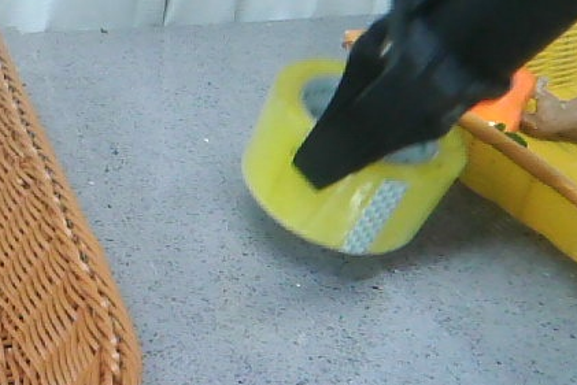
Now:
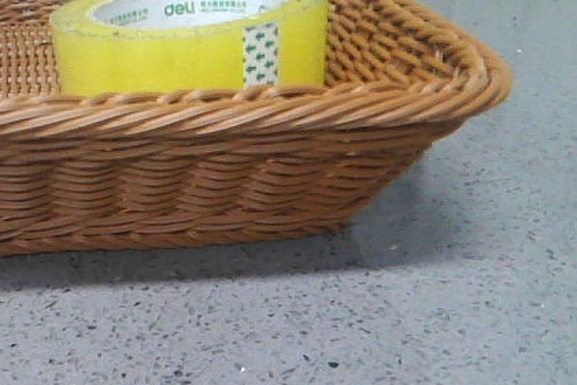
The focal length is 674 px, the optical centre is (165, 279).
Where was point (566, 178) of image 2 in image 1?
[219, 337]
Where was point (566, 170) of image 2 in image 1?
[220, 325]
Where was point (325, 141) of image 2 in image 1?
out of view
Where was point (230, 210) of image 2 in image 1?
out of view
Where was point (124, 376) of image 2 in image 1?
out of view
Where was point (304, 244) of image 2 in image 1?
out of view
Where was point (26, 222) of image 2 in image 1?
out of view
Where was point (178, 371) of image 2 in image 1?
out of view
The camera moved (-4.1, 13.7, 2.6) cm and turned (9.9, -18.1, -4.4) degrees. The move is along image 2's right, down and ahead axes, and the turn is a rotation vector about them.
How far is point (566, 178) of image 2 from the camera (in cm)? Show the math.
In image 1: (219, 337)
Lens distortion: small
Corrected for the turn = (219, 337) rotated by (-9.9, 18.1, 4.4) degrees = (443, 481)
Disparity in y = 481 − 178 = 303 px
Pixels from centre = 481 − 279 = 202 px
Depth = (focal length × move down − pixels from centre × move ahead) ÷ disparity = (674 × 13.7 − 202 × 2.6) ÷ 303 = (9233.8 − 525.2) ÷ 303 = 8708.6 ÷ 303 = 28.7 cm
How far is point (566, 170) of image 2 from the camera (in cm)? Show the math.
In image 1: (220, 325)
Lens distortion: small
Corrected for the turn = (220, 325) rotated by (-9.9, 18.1, 4.4) degrees = (444, 468)
Disparity in y = 468 − 170 = 298 px
Pixels from centre = 468 − 279 = 189 px
Depth = (focal length × move down − pixels from centre × move ahead) ÷ disparity = (674 × 13.7 − 189 × 2.6) ÷ 298 = (9233.8 − 491.4) ÷ 298 = 8742.4 ÷ 298 = 29.3 cm
